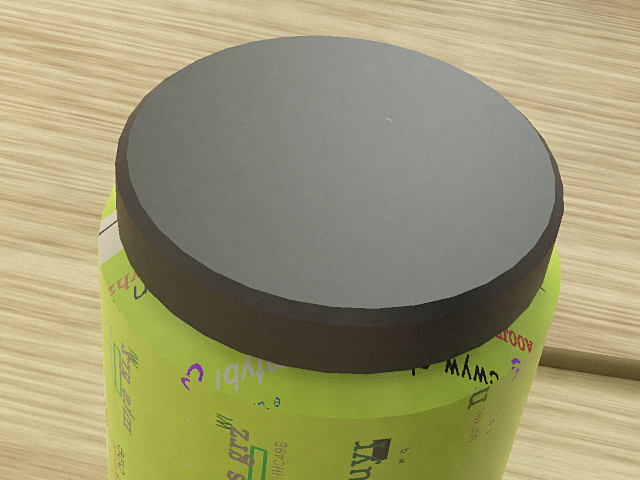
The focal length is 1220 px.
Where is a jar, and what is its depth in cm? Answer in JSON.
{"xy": [324, 269], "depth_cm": 19.3}
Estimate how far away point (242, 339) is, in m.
0.194
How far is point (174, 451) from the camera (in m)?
0.217
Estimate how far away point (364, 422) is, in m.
0.198
